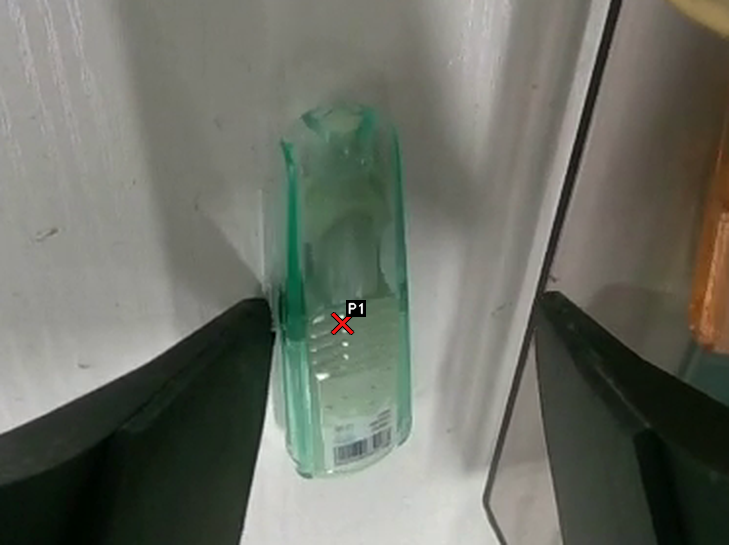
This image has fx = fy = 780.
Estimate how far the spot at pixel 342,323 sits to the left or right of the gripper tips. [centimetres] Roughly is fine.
1 cm to the left

